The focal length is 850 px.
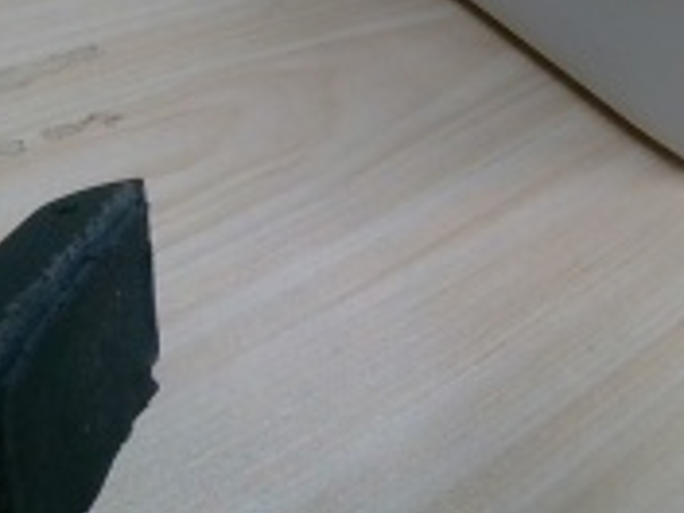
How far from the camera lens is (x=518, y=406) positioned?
181 mm

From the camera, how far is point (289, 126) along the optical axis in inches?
8.94

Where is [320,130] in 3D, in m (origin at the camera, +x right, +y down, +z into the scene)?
(-0.006, -0.034, 0.228)

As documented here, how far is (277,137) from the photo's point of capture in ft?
0.734

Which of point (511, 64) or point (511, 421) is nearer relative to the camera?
point (511, 421)

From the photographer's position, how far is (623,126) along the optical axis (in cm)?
24.2

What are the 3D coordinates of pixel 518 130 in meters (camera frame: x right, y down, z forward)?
(0.051, -0.036, 0.236)

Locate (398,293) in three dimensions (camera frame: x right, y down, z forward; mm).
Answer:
(13, 8, 197)

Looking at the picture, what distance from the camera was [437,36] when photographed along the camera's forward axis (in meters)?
0.259

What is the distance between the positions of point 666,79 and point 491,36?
61 millimetres

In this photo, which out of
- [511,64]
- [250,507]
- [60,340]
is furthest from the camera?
[511,64]

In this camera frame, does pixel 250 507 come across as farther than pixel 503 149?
No

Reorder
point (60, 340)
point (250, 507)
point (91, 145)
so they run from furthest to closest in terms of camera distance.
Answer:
1. point (91, 145)
2. point (250, 507)
3. point (60, 340)

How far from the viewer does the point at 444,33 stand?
260 mm

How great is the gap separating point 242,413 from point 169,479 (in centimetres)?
1.9

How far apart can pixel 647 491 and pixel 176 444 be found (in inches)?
3.70

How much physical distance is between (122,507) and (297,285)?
0.059 metres

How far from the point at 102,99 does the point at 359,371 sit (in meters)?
0.104

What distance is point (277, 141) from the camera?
22.3 cm

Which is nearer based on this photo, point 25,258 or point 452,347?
point 25,258

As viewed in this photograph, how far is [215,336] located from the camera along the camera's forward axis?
0.185m

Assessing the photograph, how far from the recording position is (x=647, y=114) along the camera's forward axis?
0.762 feet

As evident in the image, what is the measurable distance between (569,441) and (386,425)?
3.8 centimetres
